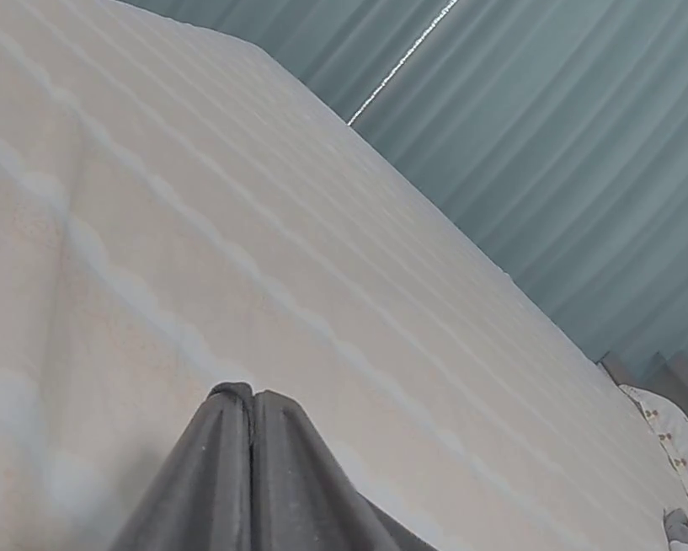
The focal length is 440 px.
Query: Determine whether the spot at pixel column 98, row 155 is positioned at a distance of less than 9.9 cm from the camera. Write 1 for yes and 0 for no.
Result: 0
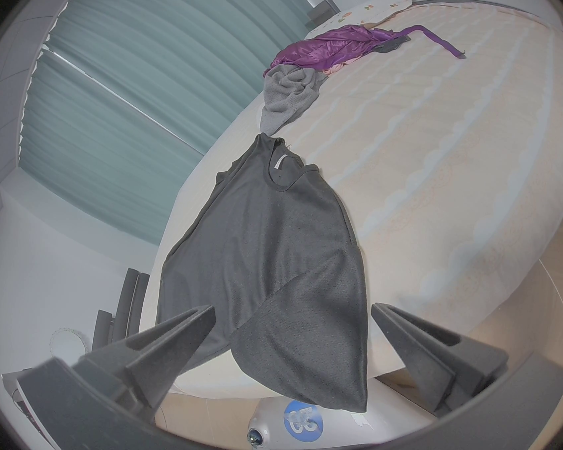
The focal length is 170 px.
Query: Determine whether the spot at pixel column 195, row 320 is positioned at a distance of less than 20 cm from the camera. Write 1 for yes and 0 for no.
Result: 1
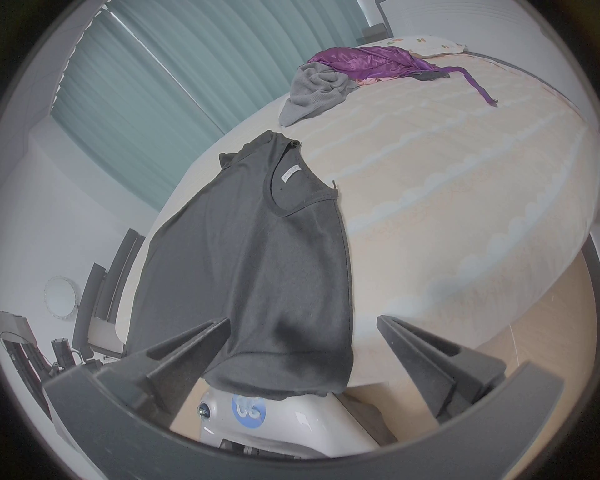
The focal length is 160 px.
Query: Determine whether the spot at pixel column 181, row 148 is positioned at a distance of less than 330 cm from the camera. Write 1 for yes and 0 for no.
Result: 1
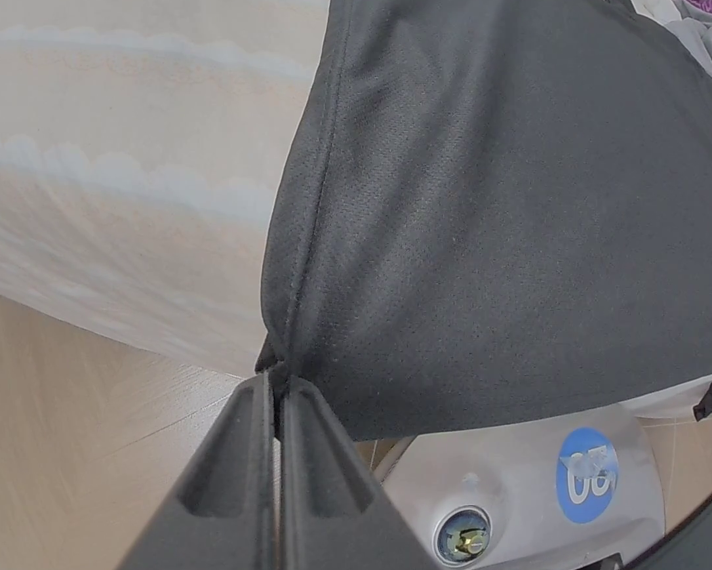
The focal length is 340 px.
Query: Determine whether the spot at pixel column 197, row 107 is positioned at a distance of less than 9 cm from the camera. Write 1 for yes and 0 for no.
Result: 0
